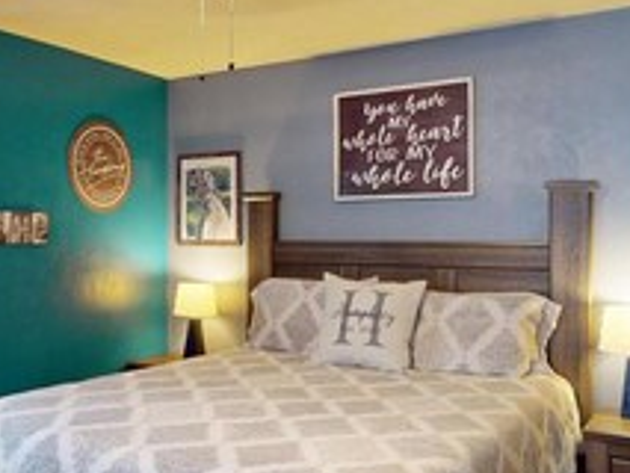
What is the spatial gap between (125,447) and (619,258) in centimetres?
233

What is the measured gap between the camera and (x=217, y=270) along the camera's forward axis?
4.25 metres

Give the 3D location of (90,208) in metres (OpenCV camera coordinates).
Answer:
(-1.25, -0.15, 3.80)

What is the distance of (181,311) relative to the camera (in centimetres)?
403

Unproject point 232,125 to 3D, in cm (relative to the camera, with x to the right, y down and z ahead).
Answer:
(-52, -65, 421)

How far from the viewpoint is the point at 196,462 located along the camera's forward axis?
1.75 metres

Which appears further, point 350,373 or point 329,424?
point 350,373

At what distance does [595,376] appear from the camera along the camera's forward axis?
329 centimetres

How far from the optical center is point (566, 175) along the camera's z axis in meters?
3.38

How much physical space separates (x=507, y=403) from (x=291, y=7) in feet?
5.87

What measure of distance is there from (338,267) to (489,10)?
4.71 feet

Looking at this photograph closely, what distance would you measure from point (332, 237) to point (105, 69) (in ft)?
5.13

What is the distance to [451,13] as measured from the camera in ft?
10.7

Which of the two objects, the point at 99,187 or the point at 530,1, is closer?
the point at 530,1

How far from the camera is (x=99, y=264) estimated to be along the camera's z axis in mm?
3885

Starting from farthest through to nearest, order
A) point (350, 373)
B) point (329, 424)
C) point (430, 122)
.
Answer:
point (430, 122) → point (350, 373) → point (329, 424)

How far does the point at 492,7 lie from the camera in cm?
319

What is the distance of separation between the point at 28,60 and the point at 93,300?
1.31 meters

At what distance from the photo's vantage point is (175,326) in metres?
4.40

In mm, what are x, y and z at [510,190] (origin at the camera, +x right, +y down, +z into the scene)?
(876, -213, 3496)

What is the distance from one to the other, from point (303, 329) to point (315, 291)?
0.20 metres

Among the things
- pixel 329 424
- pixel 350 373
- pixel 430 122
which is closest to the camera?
pixel 329 424
